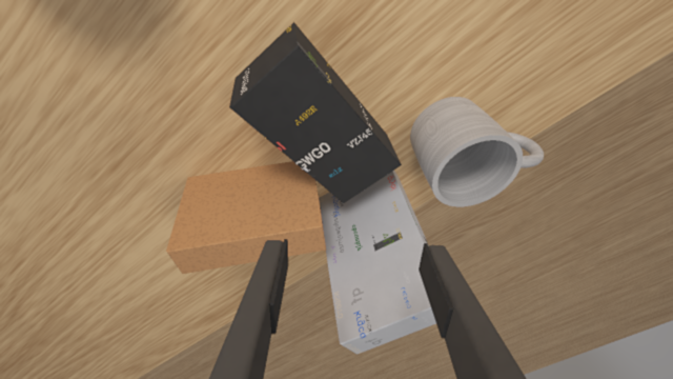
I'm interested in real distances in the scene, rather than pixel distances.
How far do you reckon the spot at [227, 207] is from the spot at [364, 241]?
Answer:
4.6 in
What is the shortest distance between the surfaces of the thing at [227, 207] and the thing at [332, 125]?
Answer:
0.3 in
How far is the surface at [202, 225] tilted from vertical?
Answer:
0 deg
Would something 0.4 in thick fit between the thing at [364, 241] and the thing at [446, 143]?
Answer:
yes
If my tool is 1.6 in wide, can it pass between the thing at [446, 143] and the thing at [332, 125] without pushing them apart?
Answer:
no
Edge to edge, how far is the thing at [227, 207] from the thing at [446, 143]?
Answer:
3.6 in
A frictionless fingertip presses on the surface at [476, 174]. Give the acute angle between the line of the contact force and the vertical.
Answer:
88 deg
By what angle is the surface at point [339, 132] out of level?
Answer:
0 deg
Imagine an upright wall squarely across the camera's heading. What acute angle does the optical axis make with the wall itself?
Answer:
43 deg
